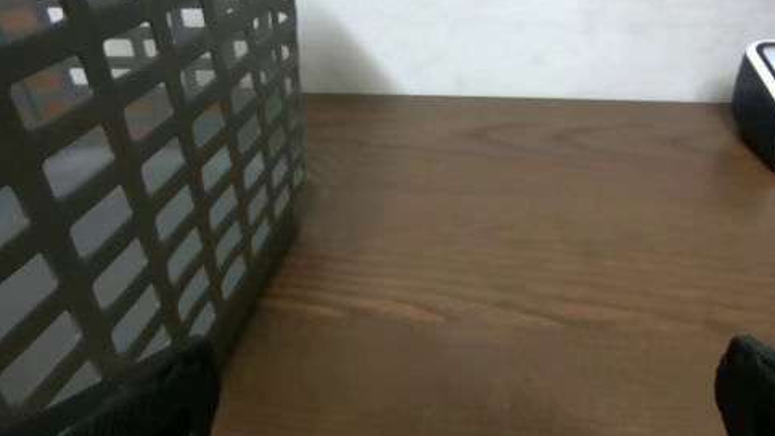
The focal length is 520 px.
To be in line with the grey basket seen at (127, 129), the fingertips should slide 115 millimetres to the left.
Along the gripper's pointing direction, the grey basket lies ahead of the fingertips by 96 millimetres.
